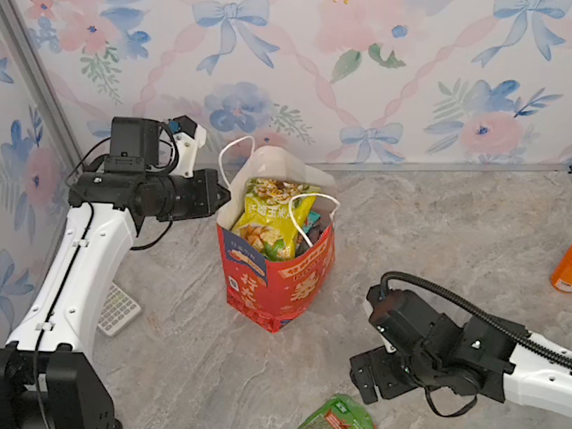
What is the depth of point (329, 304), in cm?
100.6
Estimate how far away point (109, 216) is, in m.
0.561
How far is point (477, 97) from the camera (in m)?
1.126
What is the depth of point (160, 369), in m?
0.921
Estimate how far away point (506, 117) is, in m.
1.166
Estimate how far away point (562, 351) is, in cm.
52.4
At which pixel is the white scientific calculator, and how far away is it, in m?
(120, 309), 0.979 m
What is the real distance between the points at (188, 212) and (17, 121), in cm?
51.6
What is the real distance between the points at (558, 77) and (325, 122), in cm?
49.1
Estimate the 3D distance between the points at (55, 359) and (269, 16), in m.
0.756
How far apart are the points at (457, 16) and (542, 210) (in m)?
0.466
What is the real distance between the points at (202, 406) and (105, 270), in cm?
43.5
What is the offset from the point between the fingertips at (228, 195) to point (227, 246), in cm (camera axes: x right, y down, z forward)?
-0.1, 8.2, -0.2
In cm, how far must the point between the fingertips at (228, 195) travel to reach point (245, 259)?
10.6
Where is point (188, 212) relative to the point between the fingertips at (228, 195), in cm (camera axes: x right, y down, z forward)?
-4.3, 3.0, -9.2
